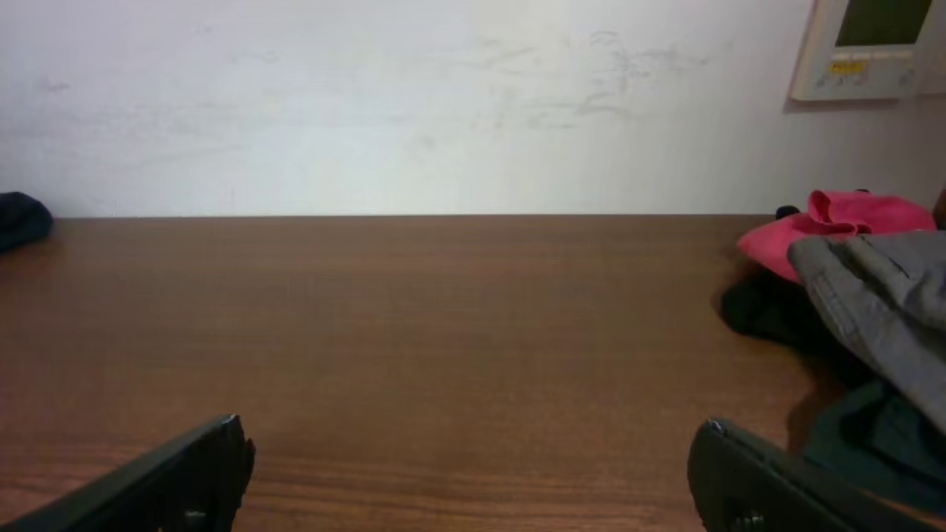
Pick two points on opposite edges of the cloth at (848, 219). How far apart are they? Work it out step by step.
Real size ~ 14.6 cm
Edge pixels: (751, 257), (902, 199)
Apparent size = sqrt((902 - 751)**2 + (257 - 199)**2) = 162 px
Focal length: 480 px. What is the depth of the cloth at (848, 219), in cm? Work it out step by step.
Distance from the camera = focal length * real size / apparent size = 480 * 14.6 / 162 = 43.3 cm
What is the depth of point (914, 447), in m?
0.276
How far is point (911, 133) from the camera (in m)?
0.559
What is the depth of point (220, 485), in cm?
8.5
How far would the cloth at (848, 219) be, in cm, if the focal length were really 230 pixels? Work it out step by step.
Distance from the camera = focal length * real size / apparent size = 230 * 14.6 / 162 = 20.7 cm
